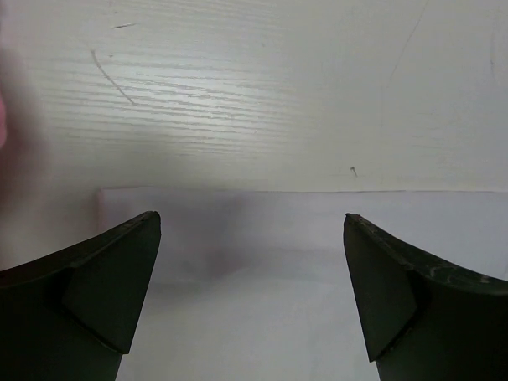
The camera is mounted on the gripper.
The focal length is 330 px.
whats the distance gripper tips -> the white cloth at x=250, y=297 13.3 centimetres
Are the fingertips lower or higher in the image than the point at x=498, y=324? higher
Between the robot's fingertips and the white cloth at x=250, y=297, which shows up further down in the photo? the white cloth at x=250, y=297
